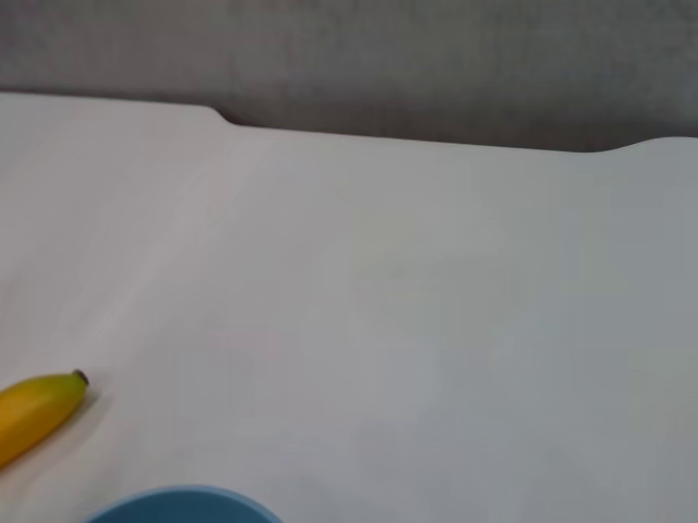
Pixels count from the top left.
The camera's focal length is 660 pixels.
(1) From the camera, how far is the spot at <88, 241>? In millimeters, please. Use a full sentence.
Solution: The spot at <88, 241> sits 544 mm from the camera.
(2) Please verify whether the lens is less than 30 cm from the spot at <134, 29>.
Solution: No
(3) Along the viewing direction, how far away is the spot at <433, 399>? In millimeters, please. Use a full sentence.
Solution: The spot at <433, 399> appears at a camera distance of 378 mm.
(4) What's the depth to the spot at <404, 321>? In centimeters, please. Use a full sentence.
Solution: Measured from the camera, the spot at <404, 321> is 41.8 cm away.
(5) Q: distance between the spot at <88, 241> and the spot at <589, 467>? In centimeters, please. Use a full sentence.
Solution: From the spot at <88, 241> to the spot at <589, 467> it is 41.4 cm.
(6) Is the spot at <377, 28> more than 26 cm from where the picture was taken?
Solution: Yes
